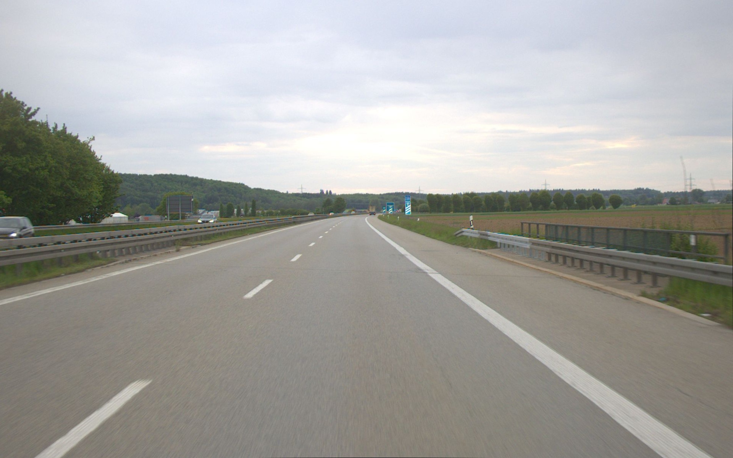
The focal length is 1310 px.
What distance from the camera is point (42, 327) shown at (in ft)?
57.3

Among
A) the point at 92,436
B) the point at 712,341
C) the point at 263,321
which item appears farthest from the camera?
the point at 263,321

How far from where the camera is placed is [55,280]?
28512 millimetres

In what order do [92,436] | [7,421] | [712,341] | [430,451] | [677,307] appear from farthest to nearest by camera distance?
[677,307], [712,341], [7,421], [92,436], [430,451]

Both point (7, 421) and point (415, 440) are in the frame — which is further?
point (7, 421)

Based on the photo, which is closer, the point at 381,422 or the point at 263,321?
the point at 381,422

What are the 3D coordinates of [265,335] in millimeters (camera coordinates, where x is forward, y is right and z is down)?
(16402, -1243, 1386)

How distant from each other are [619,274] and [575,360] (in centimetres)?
1708

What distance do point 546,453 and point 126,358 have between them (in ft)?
21.0

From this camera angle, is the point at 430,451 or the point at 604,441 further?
the point at 604,441

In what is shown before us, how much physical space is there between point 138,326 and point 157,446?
29.7ft

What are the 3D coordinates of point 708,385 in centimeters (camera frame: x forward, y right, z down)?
(1185, 312, 145)

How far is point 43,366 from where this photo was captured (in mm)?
12890

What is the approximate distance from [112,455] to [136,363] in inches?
197

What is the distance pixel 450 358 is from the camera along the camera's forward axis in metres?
13.9

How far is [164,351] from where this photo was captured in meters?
14.4

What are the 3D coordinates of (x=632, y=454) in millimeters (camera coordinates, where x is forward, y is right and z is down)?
(8362, 1715, 1461)

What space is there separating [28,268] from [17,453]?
2224 centimetres

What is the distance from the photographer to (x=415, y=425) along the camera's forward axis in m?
9.47

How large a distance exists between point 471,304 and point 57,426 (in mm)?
13475

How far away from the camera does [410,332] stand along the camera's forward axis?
55.4 ft

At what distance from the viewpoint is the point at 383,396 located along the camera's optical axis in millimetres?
10895

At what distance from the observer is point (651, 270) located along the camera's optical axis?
80.8ft
